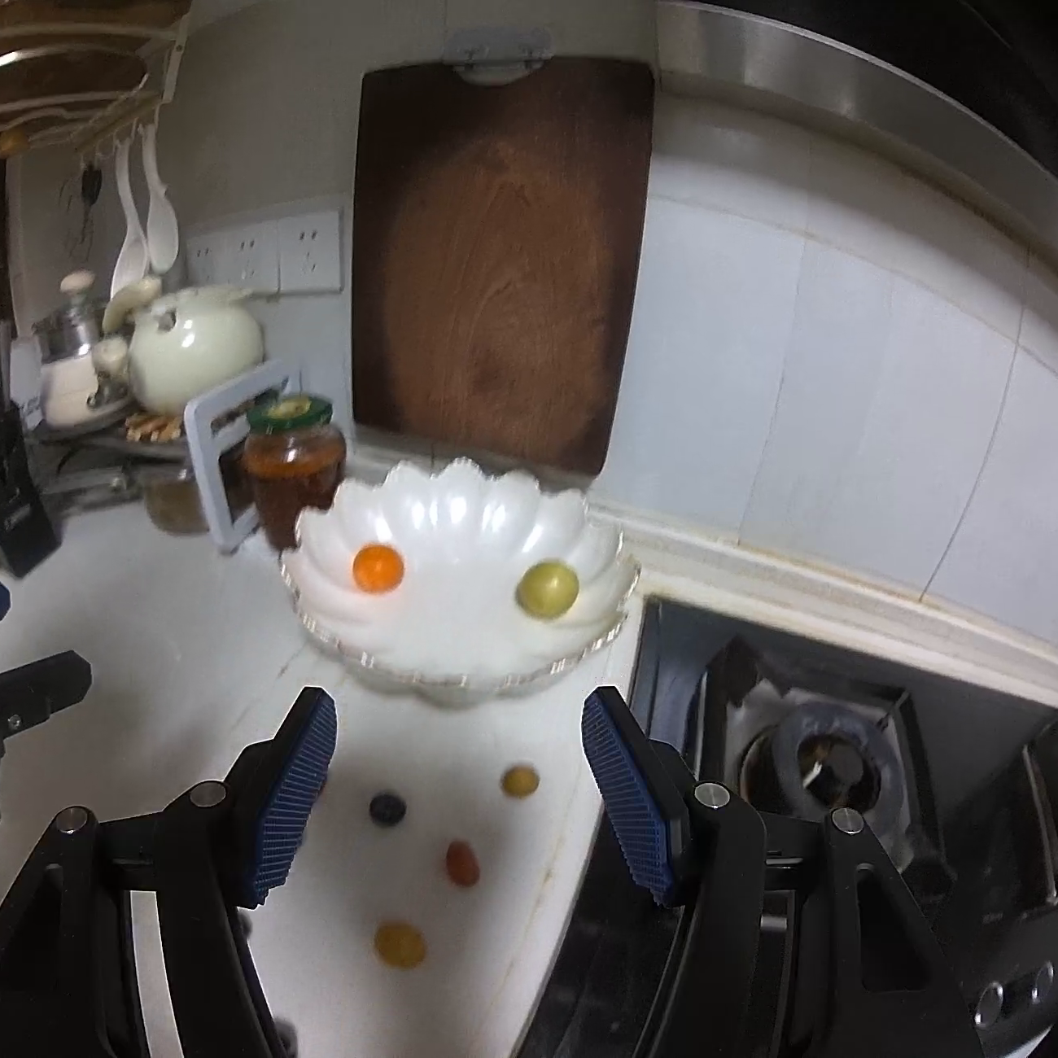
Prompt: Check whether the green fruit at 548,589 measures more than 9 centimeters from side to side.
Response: No.

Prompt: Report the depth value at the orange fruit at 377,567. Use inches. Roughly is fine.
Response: About 17 inches from the camera.

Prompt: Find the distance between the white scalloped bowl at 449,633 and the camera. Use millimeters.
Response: 405 millimeters.

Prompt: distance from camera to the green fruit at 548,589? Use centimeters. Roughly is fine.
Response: Looks like 39 centimeters.

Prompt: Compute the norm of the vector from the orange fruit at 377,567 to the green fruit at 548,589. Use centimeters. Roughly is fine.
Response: I get 14 centimeters.

